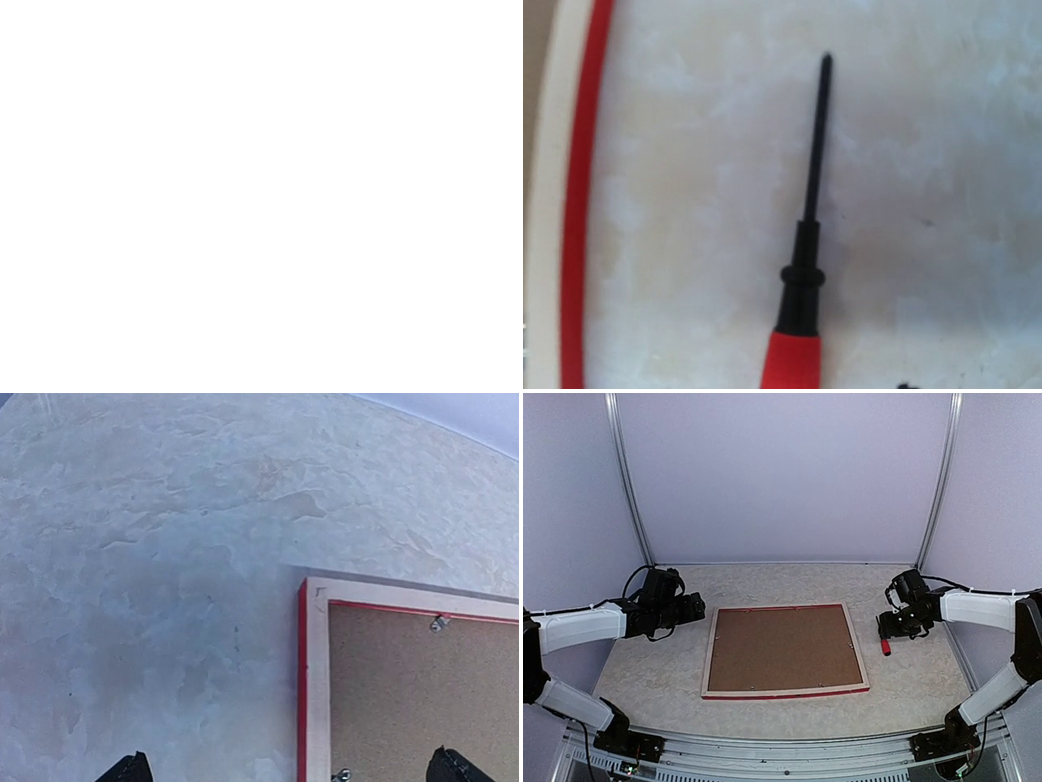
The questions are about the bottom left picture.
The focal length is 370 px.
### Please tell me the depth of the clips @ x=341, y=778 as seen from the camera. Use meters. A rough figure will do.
About 0.20 meters from the camera.

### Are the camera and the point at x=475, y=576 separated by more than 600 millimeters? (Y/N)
N

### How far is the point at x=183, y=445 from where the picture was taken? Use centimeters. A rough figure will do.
It's about 30 centimeters away.

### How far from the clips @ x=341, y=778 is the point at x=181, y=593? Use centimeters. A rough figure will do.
16 centimeters or so.

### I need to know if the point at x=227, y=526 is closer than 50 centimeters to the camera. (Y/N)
Y

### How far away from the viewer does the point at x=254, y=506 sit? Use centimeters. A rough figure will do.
29 centimeters or so.

